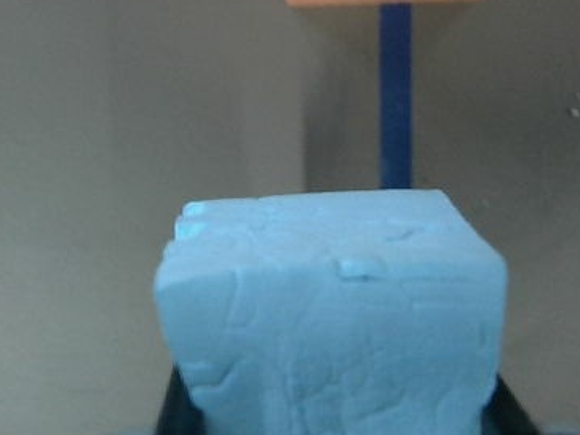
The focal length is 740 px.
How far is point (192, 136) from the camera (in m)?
0.233
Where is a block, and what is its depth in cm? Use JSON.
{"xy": [333, 319], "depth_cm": 12.7}
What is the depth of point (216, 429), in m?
0.130
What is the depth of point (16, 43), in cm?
23.4
